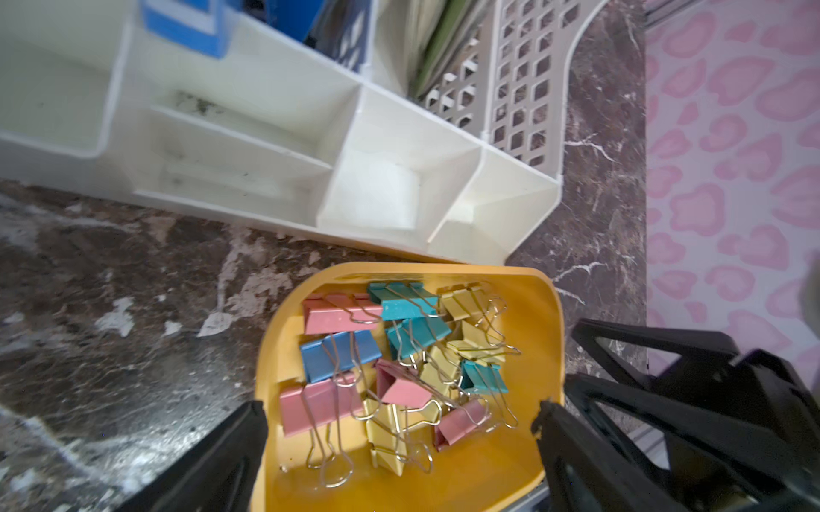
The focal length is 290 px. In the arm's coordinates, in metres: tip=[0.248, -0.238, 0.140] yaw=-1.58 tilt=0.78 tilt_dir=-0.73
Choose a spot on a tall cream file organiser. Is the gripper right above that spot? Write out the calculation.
Tall cream file organiser: at (129, 137)
Where the gripper would land: (306, 349)
Offset right in the picture ≈ -0.082 m
Offset up in the picture ≈ 0.091 m
Picture right, in the arm's axes = (cos(yaw), sin(yaw)) = (cos(-1.58), sin(-1.58)) = (-0.009, -1.000)
Picture up, in the arm's axes = (-sin(yaw), cos(yaw)) = (1.000, -0.009)
Move = offset right × picture right + offset up × picture up = -0.082 × (-0.009, -1.000) + 0.091 × (1.000, -0.009) = (0.092, 0.081) m
Target = tip + move = (0.248, -0.238) + (0.092, 0.081) = (0.340, -0.157) m
Distance to move = √(0.092² + 0.081²) = 0.123 m
Lined up (within 0.02 m)? 0.123 ≥ 0.02, so no
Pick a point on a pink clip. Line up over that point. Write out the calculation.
Pink clip: at (334, 312)
Where the gripper would land: (306, 349)
Offset right in the picture ≈ 0.012 m
Offset up in the picture ≈ 0.024 m
Picture right, in the arm's axes = (cos(yaw), sin(yaw)) = (cos(-1.58), sin(-1.58)) = (-0.009, -1.000)
Picture up, in the arm's axes = (-sin(yaw), cos(yaw)) = (1.000, -0.009)
Move = offset right × picture right + offset up × picture up = 0.012 × (-0.009, -1.000) + 0.024 × (1.000, -0.009) = (0.024, -0.012) m
Target = tip + move = (0.248, -0.238) + (0.024, -0.012) = (0.272, -0.250) m
Distance to move = √(0.024² + (-0.012)²) = 0.027 m
Already lined up (within 0.02 m)? 0.027 ≥ 0.02, so no
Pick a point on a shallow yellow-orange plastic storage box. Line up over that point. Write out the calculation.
Shallow yellow-orange plastic storage box: at (488, 470)
Where the gripper would land: (306, 349)
Offset right in the picture ≈ 0.140 m
Offset up in the picture ≈ -0.103 m
Picture right, in the arm's axes = (cos(yaw), sin(yaw)) = (cos(-1.58), sin(-1.58)) = (-0.009, -1.000)
Picture up, in the arm's axes = (-sin(yaw), cos(yaw)) = (1.000, -0.009)
Move = offset right × picture right + offset up × picture up = 0.140 × (-0.009, -1.000) + (-0.103) × (1.000, -0.009) = (-0.104, -0.139) m
Target = tip + move = (0.248, -0.238) + (-0.104, -0.139) = (0.144, -0.377) m
Distance to move = √((-0.104)² + (-0.139)²) = 0.174 m
Already lined up (within 0.02 m)? 0.174 ≥ 0.02, so no
